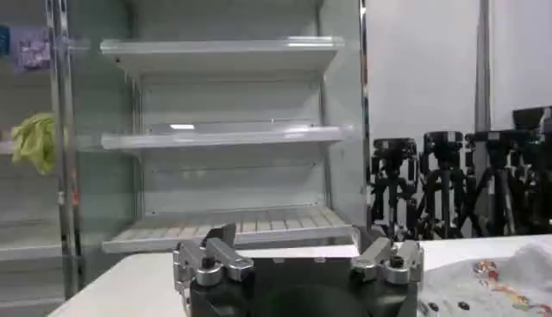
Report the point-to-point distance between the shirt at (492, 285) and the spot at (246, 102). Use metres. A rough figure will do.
1.2 meters

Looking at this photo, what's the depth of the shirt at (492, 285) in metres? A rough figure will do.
0.5 meters

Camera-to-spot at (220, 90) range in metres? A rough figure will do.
1.4 meters

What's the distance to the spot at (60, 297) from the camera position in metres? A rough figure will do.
1.2 meters

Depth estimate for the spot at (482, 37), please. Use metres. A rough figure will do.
1.8 meters

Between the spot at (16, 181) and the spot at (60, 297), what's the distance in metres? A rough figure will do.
0.6 meters

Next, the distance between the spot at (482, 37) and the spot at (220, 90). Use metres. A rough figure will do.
1.7 meters

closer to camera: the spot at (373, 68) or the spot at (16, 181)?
the spot at (16, 181)

